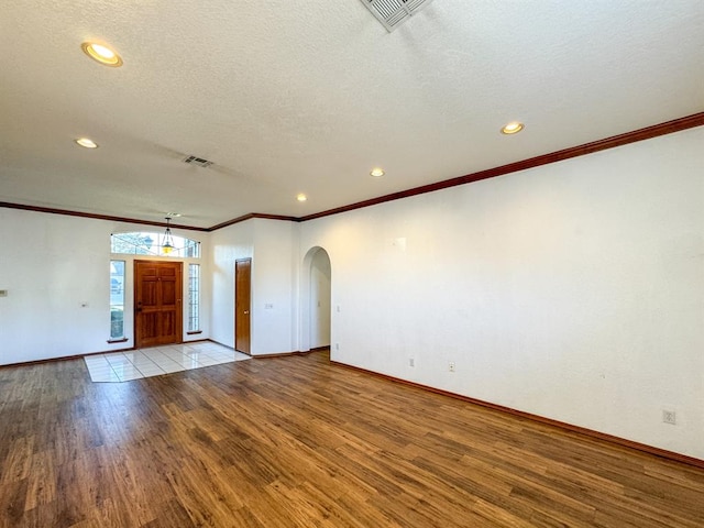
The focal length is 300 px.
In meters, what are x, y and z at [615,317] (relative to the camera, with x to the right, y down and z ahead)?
(2.54, 0.51, 2.92)

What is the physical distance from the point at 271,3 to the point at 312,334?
6.11 metres

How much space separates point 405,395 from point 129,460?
10.1ft

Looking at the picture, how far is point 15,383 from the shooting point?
461 cm

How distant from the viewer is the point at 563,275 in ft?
10.6

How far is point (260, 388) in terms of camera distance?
4391mm

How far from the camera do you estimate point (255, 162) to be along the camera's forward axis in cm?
352

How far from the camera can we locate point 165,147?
123 inches

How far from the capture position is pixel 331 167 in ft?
12.1

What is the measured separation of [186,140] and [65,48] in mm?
1160

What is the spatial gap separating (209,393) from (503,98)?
4.80m

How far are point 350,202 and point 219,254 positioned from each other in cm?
401

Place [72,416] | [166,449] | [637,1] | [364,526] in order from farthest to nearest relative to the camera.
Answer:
[72,416] > [166,449] > [364,526] > [637,1]

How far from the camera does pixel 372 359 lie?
5113 mm

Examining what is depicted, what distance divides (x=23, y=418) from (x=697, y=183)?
7.18 meters

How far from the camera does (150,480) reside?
94.0 inches

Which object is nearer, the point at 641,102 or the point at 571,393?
the point at 641,102

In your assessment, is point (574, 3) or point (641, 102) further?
point (641, 102)

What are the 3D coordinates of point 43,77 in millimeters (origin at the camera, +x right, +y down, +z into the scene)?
(-2067, -1249, 2025)

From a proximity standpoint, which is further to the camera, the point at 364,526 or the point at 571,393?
the point at 571,393

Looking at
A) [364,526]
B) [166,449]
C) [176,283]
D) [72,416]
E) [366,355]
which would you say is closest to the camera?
[364,526]

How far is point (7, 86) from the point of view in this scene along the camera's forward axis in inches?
83.0

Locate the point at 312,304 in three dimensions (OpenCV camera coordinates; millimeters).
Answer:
(-872, 896, 6750)
